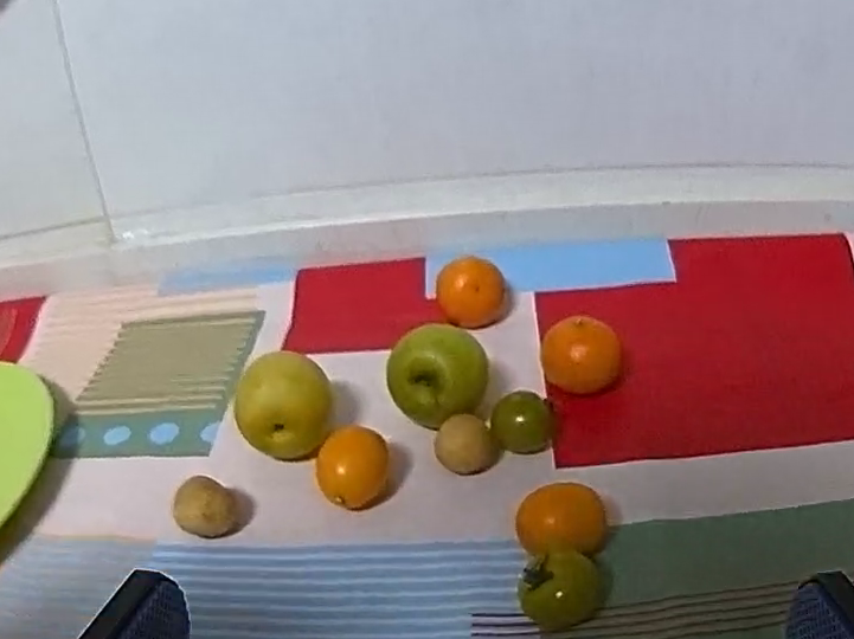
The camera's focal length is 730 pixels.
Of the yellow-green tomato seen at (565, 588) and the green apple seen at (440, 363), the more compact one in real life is the yellow-green tomato.
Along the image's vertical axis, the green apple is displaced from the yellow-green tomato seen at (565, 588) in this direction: up.
